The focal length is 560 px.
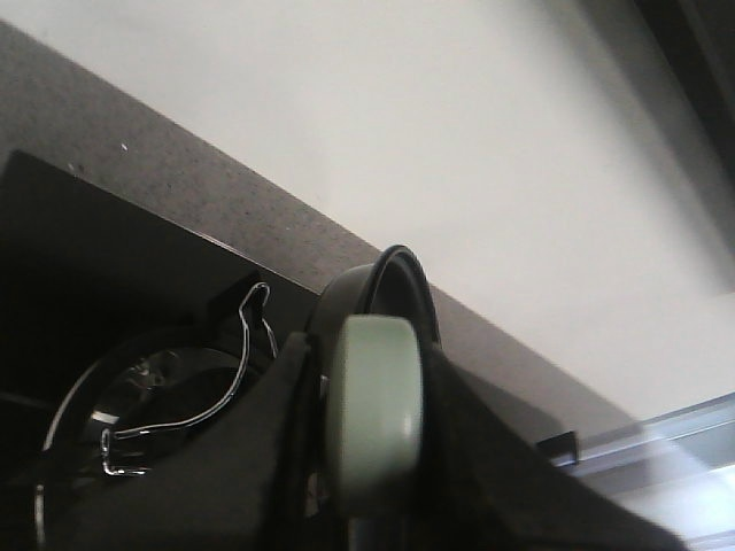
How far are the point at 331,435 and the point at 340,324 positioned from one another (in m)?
0.078

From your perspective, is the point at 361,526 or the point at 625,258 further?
the point at 625,258

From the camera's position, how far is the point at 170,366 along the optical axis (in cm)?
32.6

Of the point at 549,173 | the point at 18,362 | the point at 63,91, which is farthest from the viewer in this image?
the point at 549,173

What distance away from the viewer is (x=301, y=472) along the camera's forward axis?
0.302ft

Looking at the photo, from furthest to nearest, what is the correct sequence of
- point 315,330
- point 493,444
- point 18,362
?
point 18,362 > point 315,330 > point 493,444

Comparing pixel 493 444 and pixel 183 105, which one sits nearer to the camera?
pixel 493 444

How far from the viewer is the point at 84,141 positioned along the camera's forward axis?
384mm

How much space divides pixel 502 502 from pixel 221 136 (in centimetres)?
42.7

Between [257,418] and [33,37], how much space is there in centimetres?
38.8

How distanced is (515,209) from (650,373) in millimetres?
529

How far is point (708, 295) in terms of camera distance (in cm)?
72.3

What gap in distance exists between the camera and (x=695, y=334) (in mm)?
812

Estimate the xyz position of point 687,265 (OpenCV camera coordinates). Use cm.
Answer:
(37.3, 1.9, 66.5)

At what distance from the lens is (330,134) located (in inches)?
18.14

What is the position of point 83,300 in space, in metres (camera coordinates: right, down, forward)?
(-0.162, 0.029, 0.323)

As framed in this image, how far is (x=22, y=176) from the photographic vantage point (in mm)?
336

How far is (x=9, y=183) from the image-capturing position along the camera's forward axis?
32.7 centimetres

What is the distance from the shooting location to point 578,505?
0.065 m

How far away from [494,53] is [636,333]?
0.546 metres

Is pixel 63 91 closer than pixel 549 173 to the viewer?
Yes

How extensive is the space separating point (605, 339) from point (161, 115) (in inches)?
26.07

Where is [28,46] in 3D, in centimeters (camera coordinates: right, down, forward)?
(-22.7, -13.6, 37.9)
